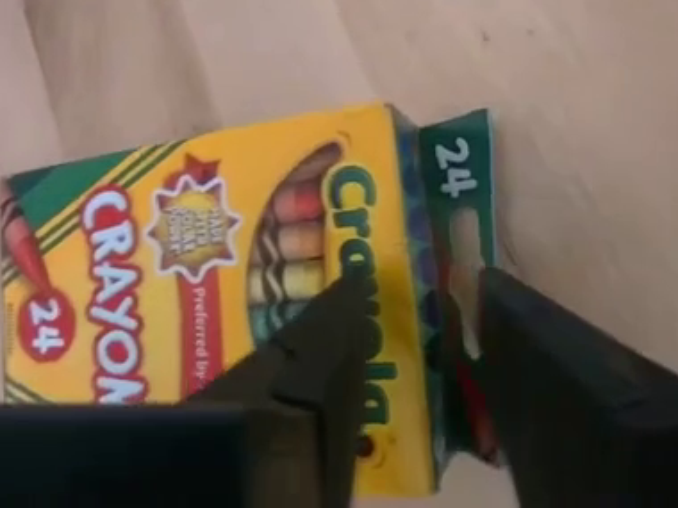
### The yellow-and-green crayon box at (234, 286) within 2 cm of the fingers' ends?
no

